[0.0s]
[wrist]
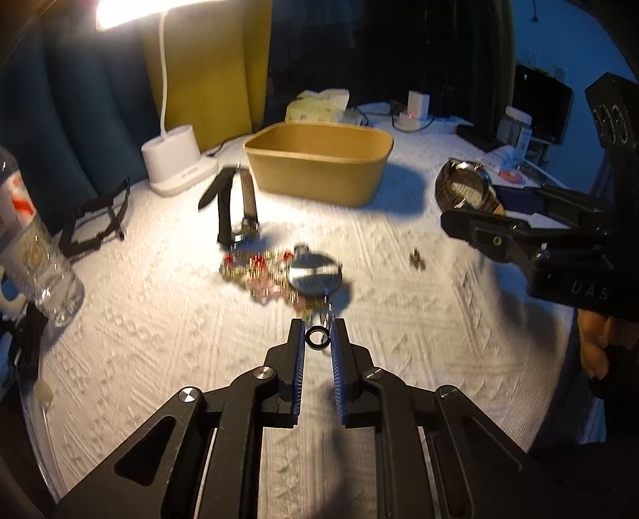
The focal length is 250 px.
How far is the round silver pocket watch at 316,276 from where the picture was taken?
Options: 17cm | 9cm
17cm
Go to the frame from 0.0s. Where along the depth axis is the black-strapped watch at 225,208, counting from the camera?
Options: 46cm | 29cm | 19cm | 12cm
19cm
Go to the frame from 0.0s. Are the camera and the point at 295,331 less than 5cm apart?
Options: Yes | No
No
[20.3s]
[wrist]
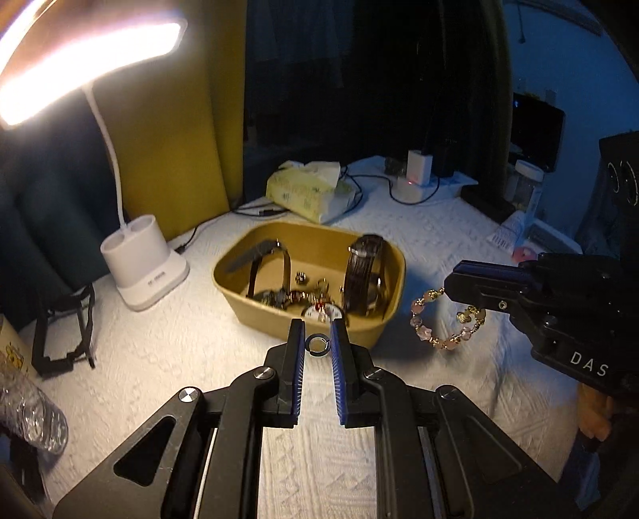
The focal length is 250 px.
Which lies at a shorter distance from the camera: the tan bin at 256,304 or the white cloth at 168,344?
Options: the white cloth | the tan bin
the tan bin
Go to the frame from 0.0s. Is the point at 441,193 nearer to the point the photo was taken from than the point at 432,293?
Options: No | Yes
Yes
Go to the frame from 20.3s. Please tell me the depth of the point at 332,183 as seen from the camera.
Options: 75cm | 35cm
35cm
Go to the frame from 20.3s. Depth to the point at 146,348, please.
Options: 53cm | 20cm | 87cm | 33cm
20cm
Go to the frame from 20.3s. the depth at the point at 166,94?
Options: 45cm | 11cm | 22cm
22cm
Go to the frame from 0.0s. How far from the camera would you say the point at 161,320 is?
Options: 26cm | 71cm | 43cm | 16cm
16cm
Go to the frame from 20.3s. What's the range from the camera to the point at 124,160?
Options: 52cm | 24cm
24cm
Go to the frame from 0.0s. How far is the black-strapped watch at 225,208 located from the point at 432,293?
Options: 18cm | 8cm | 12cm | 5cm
18cm
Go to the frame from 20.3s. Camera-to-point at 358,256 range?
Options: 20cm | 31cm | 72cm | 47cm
20cm
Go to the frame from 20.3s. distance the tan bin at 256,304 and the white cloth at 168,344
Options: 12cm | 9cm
12cm
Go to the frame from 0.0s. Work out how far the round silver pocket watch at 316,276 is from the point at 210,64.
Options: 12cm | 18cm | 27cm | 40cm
40cm
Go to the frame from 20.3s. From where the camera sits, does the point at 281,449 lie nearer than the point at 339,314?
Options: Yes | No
Yes
